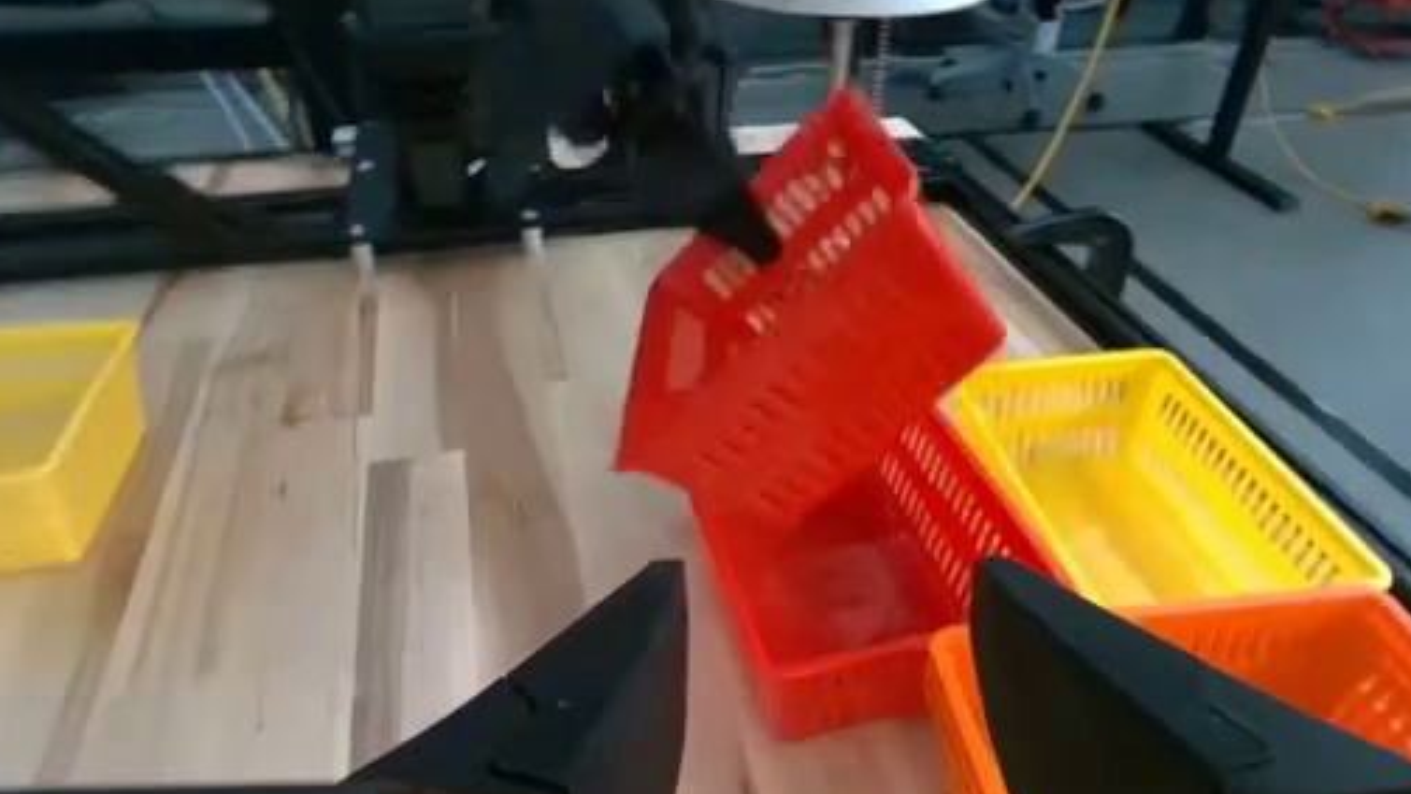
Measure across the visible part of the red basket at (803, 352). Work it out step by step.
Real size: about 13.5 cm
Edge pixels: (648, 470), (923, 214)
Apparent size = sqrt((923 - 648)^2 + (470 - 214)^2) = 376 px
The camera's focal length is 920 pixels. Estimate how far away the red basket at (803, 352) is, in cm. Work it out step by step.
Distance from the camera = focal length * real size / apparent size = 920 * 13.5 / 376 = 33.0 cm
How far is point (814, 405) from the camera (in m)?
0.32
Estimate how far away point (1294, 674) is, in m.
0.31
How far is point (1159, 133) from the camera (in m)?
3.52
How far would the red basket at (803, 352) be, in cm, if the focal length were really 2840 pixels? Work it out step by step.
Distance from the camera = focal length * real size / apparent size = 2840 * 13.5 / 376 = 102.0 cm
